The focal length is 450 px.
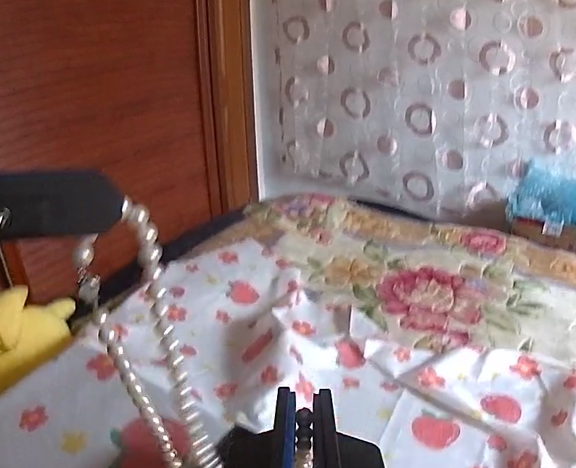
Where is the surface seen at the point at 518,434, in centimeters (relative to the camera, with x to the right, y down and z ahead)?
(36.7, 31.0, 58.9)

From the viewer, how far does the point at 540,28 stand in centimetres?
148.1

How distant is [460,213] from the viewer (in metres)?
1.970

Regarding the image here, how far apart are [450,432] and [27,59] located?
42.46 inches

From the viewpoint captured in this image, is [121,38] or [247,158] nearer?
[121,38]

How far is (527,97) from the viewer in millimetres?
1629

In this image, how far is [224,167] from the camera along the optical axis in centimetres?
140.1

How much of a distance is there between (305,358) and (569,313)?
26.21 inches

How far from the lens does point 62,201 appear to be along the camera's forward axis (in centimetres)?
11.9

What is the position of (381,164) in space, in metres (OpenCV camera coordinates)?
(0.442, -0.340, 2.103)

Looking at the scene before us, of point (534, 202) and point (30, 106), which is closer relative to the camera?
point (30, 106)

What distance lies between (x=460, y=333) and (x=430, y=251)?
1.219 ft

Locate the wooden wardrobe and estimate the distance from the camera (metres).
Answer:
(53, 58), 0.839 metres

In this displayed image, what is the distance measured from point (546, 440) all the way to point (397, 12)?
1.777 metres

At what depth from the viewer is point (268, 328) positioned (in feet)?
2.630

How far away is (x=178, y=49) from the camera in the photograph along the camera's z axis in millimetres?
1156

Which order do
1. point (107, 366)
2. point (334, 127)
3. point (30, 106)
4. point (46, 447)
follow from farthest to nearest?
1. point (334, 127)
2. point (30, 106)
3. point (107, 366)
4. point (46, 447)

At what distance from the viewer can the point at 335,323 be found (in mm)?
934

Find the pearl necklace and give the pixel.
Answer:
[162,328]
